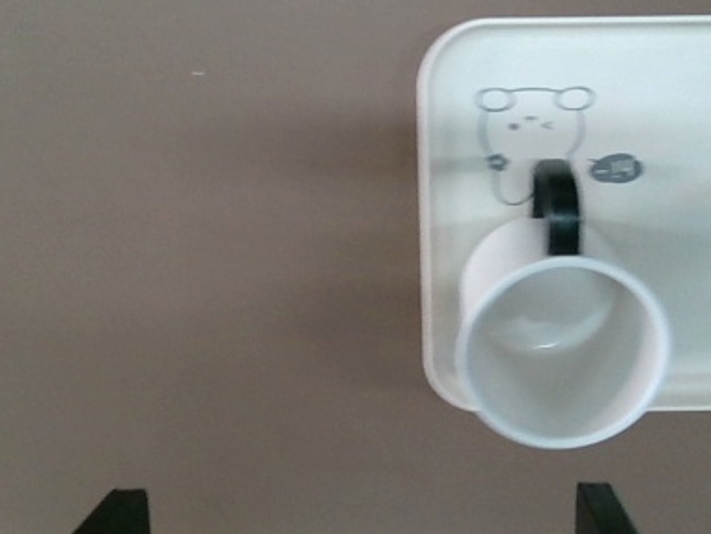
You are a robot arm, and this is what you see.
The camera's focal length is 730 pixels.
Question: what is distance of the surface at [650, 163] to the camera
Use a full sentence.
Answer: The camera sees the surface at [650, 163] at a depth of 36.6 cm.

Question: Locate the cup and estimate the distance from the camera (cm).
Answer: [560, 353], 40.3 cm

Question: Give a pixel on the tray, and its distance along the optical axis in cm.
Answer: [708, 70], 34.6 cm

